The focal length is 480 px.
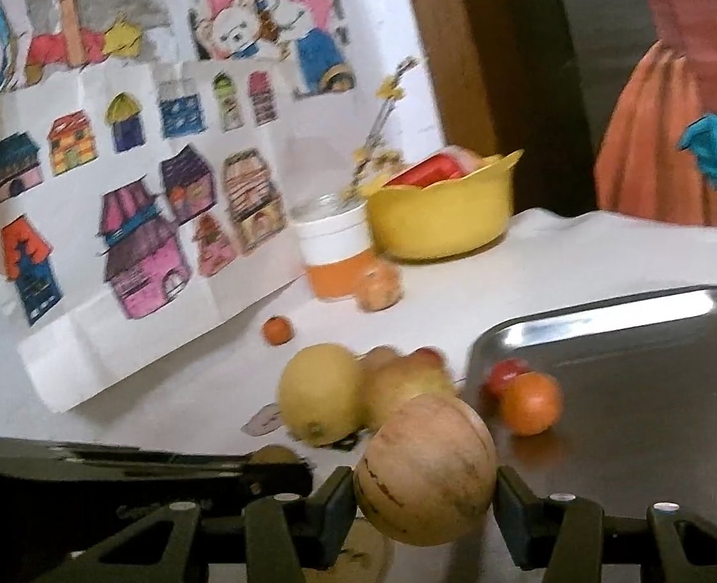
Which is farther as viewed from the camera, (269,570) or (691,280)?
(691,280)

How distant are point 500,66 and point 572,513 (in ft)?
2.367

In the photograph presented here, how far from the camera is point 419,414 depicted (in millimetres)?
128

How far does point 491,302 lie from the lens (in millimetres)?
408

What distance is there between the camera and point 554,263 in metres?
0.458

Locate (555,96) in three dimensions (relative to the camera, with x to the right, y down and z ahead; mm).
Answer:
(328, -356, 740)

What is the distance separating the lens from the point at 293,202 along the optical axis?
0.530m

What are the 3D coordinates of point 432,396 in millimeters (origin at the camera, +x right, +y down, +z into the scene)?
(22, 31, 137)

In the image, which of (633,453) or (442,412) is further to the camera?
(633,453)

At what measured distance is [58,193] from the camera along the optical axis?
1.050ft

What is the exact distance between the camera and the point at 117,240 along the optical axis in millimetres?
362

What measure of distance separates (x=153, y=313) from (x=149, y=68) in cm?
22.1

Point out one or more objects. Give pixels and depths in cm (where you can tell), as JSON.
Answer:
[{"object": "red cherry tomato", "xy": [502, 373]}, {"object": "steel tray", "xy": [706, 407], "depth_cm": 19.3}, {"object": "orange tangerine", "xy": [530, 402], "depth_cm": 21.8}, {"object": "tan striped melon", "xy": [424, 468], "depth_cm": 11.5}]

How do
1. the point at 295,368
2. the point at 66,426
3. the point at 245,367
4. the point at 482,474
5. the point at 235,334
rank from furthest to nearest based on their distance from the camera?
the point at 235,334 > the point at 245,367 > the point at 66,426 > the point at 295,368 > the point at 482,474

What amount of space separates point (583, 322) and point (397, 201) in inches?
10.00

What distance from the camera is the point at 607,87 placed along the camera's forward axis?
0.683 m

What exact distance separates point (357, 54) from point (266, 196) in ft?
0.911

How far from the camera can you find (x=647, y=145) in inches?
26.92
